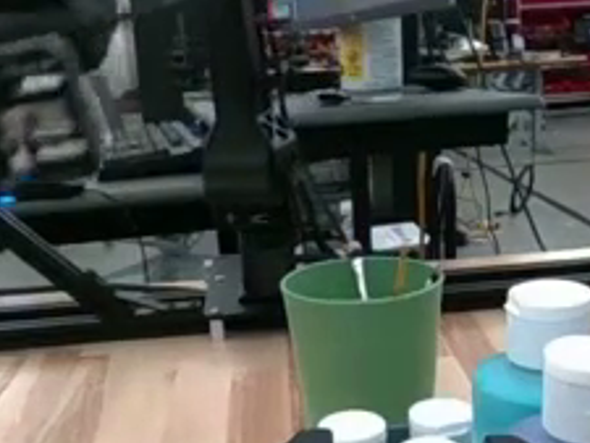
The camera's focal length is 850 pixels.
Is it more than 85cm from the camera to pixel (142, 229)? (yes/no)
Yes.
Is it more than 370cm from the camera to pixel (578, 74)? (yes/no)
Yes.
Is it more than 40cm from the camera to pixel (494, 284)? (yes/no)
Yes.
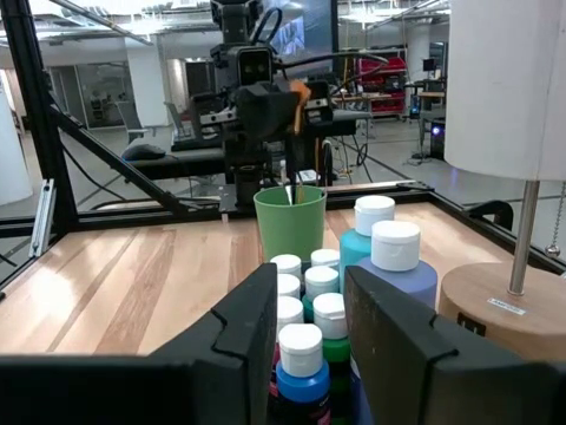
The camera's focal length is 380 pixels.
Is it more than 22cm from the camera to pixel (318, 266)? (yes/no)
Yes.
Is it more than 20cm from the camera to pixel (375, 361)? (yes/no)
No.
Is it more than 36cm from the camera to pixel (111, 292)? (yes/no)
Yes.
